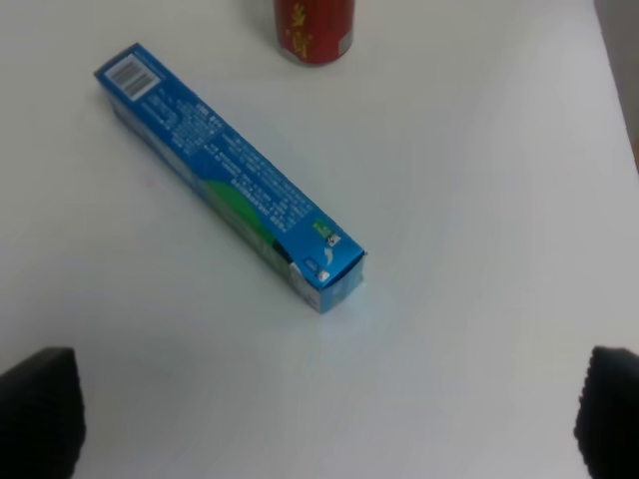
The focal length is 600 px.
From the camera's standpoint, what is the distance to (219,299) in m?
0.44

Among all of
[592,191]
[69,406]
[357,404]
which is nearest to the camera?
[69,406]

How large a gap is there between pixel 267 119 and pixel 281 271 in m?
0.14

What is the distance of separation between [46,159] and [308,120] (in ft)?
0.69

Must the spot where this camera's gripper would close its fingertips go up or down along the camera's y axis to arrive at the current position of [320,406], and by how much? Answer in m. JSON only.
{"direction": "down", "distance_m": 0.081}

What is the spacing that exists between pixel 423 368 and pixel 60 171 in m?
0.32

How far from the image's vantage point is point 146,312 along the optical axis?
43.5 centimetres

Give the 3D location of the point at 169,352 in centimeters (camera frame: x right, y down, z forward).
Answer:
(-10.4, 7.7, 42.4)

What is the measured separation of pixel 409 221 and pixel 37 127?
31.0cm

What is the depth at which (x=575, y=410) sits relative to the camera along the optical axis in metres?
0.41

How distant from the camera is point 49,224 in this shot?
46.1cm

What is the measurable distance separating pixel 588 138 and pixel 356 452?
30.9 centimetres

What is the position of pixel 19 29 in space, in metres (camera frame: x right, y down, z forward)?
(-0.261, -0.187, 0.532)

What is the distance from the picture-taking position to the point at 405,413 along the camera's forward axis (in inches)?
16.09

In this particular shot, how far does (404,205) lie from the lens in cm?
46.8

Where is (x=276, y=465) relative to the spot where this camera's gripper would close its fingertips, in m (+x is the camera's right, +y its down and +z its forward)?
(-0.032, 0.115, 0.277)

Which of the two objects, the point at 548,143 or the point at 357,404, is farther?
the point at 548,143

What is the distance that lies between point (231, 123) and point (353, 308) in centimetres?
18.6

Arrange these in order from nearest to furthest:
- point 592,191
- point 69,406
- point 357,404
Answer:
point 69,406
point 357,404
point 592,191

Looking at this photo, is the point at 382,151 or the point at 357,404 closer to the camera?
the point at 357,404

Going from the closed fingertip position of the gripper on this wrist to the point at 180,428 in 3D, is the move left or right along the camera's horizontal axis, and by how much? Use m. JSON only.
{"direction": "left", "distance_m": 0.096}

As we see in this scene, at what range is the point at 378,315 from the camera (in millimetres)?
434

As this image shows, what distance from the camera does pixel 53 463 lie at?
0.351ft

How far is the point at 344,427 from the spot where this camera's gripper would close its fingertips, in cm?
30.1

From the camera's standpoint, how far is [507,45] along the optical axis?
0.53 meters

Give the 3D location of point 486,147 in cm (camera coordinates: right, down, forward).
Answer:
(13.7, -7.8, 48.8)
